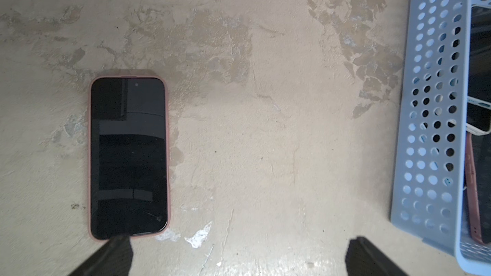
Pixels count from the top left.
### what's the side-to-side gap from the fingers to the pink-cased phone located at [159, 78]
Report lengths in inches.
3.4 inches left

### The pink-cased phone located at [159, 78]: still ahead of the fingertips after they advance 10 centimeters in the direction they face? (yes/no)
Yes

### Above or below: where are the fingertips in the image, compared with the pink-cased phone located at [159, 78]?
Below

